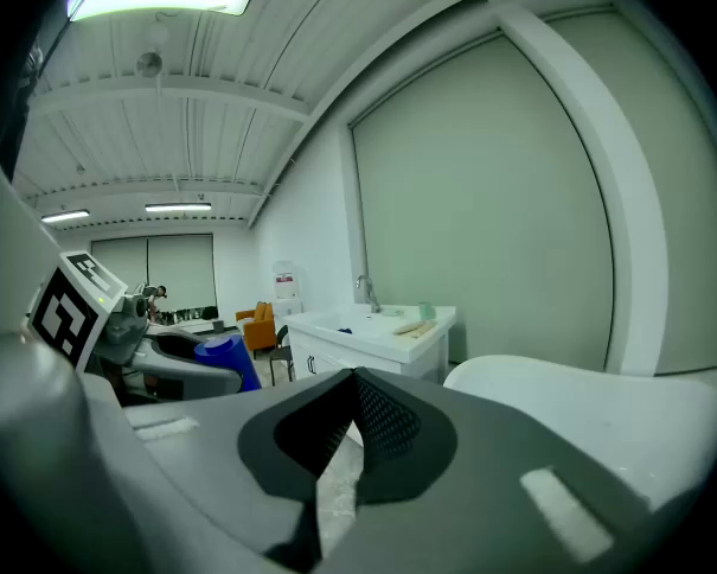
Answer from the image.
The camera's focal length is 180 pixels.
The blue cap at [228, 358] lies at roughly 14 centimetres from the camera.
Pixel [273, 135] lies at roughly 178 centimetres from the camera.
Pixel [422, 223] lies at roughly 107 centimetres from the camera.
Pixel [386, 160] lies at roughly 120 centimetres from the camera.
Pixel [330, 247] lies at roughly 156 centimetres from the camera.
Pixel [397, 326] lies at roughly 87 centimetres from the camera.
Measured from the camera, pixel [467, 210] is 86 centimetres away.
